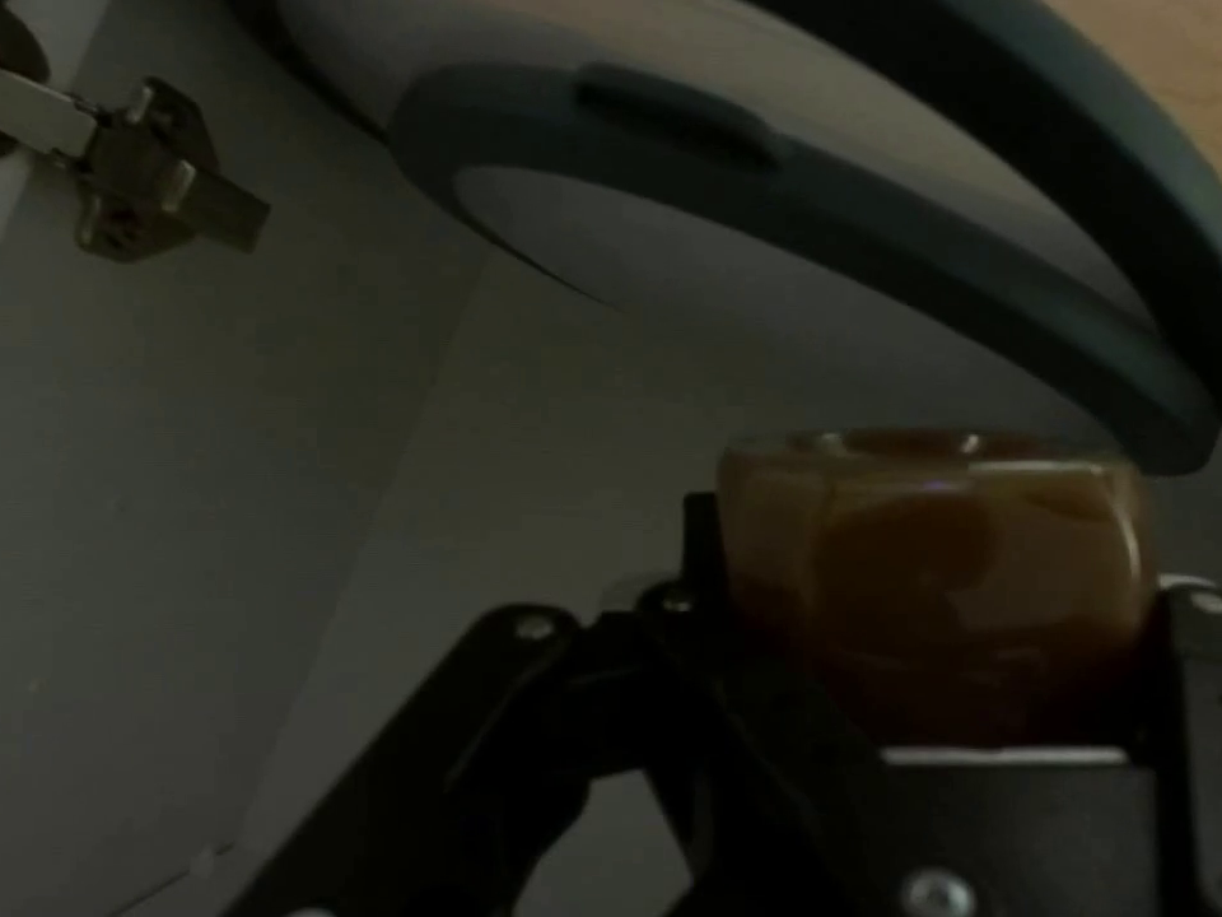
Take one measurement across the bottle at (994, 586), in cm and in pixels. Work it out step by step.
True span ≈ 5.5 cm
Edges: (730, 586), (1155, 586)
Apparent span = 1155 − 730 = 425 px
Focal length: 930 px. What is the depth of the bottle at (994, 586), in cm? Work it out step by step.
Distance from the camera = focal length × true span ÷ apparent span = 930 × 5.5 ÷ 425 = 12.0 cm
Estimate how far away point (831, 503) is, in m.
0.119
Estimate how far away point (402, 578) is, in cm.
49.4
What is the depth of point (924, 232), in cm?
19.1
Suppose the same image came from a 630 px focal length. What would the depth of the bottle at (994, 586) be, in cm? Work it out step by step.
Distance from the camera = focal length × true span ÷ apparent span = 630 × 5.5 ÷ 425 = 8.2 cm
